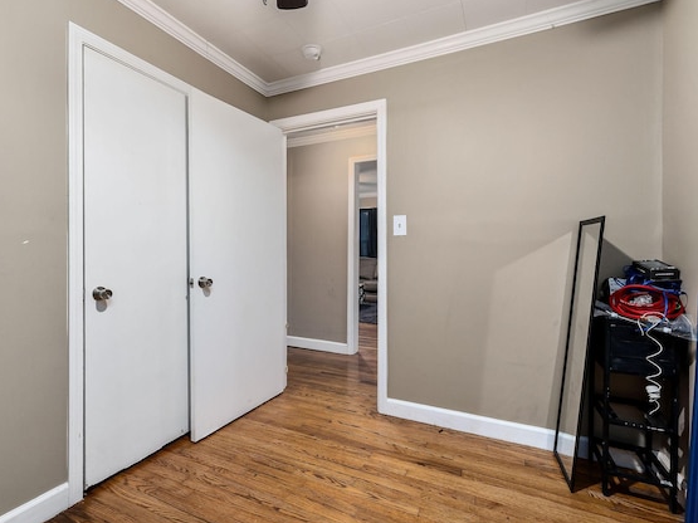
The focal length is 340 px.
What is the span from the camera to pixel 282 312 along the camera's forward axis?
2700mm

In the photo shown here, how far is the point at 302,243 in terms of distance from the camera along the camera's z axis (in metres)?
3.98

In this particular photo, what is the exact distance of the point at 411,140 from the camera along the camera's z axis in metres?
2.31

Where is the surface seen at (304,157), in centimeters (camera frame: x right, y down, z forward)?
(-52, -120, 391)

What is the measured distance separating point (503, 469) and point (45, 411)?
2.19 m

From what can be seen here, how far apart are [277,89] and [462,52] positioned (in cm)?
140

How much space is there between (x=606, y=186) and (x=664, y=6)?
0.90 m

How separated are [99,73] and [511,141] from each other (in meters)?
2.21

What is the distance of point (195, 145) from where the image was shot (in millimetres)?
1973

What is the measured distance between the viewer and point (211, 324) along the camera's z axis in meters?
2.08

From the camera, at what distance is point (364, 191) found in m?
7.58

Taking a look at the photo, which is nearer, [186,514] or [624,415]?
[186,514]

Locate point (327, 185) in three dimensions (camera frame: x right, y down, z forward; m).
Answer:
(-0.25, -0.86, 3.83)

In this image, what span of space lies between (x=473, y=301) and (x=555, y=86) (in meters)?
1.32

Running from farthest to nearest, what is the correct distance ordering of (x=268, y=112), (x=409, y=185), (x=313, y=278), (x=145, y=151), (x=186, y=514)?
(x=313, y=278), (x=268, y=112), (x=409, y=185), (x=145, y=151), (x=186, y=514)

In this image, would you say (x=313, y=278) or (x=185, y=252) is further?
(x=313, y=278)

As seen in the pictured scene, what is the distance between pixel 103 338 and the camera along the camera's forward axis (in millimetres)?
1593

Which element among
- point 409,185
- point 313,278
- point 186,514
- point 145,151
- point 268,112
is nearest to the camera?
point 186,514

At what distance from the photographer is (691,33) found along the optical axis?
1543mm

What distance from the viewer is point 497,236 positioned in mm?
2121

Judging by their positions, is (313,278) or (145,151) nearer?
(145,151)

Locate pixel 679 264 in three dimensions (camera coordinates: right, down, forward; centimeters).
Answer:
(154, 1, 165)

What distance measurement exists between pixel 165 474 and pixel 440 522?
135cm
